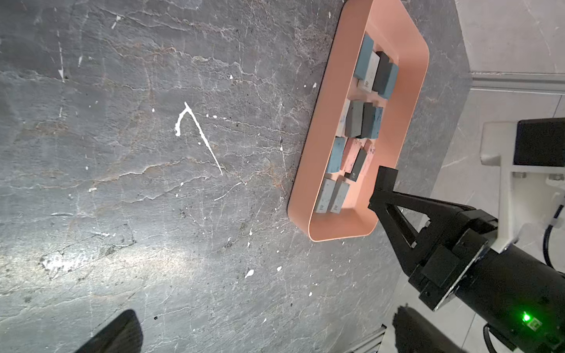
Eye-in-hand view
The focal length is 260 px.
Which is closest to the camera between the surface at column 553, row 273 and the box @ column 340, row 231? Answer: the surface at column 553, row 273
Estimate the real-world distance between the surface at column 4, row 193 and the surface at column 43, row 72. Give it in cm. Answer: around 6.7 centimeters
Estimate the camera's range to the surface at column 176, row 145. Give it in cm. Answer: around 20.1 centimeters
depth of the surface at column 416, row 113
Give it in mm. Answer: around 521 millimeters
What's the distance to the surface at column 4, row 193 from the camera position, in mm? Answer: around 138 millimeters
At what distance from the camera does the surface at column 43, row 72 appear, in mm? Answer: around 137 millimeters
